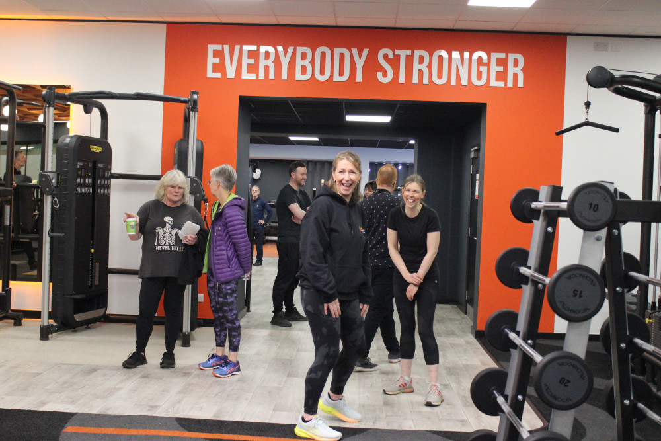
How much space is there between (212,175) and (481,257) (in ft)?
9.25

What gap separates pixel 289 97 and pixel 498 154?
82.3 inches

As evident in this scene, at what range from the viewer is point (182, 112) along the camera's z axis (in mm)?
5059

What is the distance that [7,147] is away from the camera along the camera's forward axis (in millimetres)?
4547

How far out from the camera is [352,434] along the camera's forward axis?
9.13ft

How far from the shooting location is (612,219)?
5.63ft

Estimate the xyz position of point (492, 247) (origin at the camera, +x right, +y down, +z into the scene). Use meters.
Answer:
(1.57, 0.26, 5.04)

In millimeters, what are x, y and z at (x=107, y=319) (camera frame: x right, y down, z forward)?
(-2189, 973, 5074)

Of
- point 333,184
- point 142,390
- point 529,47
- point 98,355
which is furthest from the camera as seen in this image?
point 529,47

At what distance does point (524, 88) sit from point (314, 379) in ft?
12.2

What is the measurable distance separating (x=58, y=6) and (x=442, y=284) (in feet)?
17.5

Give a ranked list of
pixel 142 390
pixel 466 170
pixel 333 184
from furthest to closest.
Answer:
pixel 466 170
pixel 142 390
pixel 333 184

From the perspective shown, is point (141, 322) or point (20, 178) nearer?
point (141, 322)

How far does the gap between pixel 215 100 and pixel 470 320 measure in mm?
3575

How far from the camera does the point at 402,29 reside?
502 cm

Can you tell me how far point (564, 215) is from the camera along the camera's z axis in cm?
198

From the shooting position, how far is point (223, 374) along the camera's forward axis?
11.9 feet

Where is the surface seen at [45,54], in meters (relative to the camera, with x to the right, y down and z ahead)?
(-2.82, -1.64, 5.11)

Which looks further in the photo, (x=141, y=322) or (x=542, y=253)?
(x=141, y=322)

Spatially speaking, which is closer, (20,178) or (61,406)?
(61,406)

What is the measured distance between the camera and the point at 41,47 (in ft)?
16.7

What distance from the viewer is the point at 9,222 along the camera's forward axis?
4.73m

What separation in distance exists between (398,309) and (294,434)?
1.05 meters
